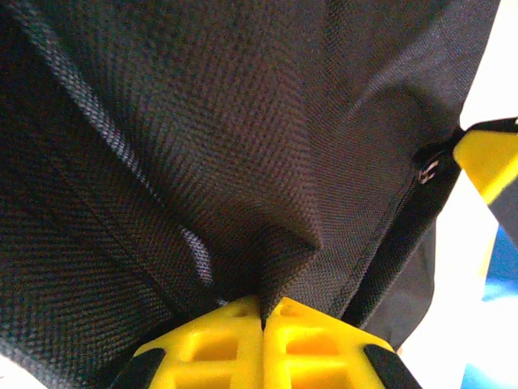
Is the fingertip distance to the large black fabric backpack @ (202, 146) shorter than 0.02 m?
No
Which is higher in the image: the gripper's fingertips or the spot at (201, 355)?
The gripper's fingertips
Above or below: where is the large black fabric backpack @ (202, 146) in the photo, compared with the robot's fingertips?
Above
